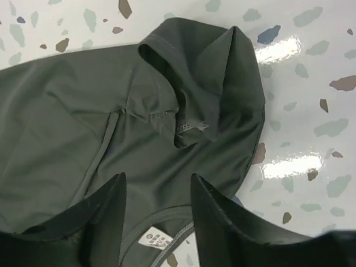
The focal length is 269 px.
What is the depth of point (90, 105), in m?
0.285
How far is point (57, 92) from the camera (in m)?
0.293
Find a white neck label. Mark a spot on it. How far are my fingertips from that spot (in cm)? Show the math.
Where the fingertips would meet: pixel (157, 179), depth ≈ 14.9 cm
White neck label: pixel (156, 238), depth ≈ 30.1 cm
Forward = object depth − fingertip depth = 30.1 − 14.9 = 15.2 cm
Right of the fingertips ≈ -0.3 cm
Down from the fingertips ≈ 8.5 cm
Distance = √(forward² + right² + down²) = √(15.2² + (-0.3)² + 8.5²) = 17.4 cm
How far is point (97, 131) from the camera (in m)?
0.290
